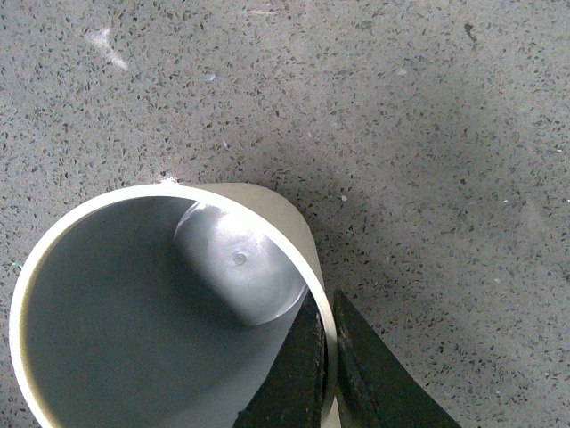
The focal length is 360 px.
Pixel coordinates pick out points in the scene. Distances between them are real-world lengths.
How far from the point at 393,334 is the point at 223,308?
0.088 m

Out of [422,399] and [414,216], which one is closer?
[422,399]

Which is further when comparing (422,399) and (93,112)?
(93,112)

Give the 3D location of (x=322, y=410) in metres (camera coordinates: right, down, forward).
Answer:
(0.009, 0.045, 0.083)

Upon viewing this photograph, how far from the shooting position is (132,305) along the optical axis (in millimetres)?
126

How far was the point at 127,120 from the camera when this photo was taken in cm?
18.3

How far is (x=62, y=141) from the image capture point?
18.5 cm

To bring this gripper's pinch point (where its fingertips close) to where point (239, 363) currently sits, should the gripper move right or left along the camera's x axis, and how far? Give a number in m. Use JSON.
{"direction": "left", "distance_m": 0.026}

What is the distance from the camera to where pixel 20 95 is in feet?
0.606

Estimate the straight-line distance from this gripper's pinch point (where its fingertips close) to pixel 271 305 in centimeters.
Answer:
7.6

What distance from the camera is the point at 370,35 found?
17.9cm

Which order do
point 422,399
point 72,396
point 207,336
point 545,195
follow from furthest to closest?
point 545,195 → point 207,336 → point 72,396 → point 422,399

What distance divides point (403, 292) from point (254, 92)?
12.8 centimetres

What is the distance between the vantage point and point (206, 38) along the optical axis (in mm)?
181

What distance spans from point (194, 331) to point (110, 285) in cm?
4.6

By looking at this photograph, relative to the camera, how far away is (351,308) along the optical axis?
88mm

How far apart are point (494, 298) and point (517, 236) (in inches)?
1.33

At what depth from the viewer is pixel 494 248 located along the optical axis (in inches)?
7.11

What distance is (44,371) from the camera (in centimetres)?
8.4

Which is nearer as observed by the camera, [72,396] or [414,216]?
[72,396]

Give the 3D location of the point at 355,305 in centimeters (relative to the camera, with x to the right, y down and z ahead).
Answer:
(3.6, 4.5, 18.3)

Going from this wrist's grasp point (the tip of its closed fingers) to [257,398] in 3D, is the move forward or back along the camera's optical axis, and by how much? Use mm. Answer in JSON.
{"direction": "back", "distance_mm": 38}

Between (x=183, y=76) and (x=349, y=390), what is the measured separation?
0.550ft

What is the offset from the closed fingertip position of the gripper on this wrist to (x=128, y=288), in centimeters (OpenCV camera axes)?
(-6.4, 0.3, 2.6)

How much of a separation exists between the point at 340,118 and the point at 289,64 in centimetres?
3.8

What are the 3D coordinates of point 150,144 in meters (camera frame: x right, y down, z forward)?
(-0.070, -0.038, 0.183)

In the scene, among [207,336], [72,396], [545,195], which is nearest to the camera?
[72,396]
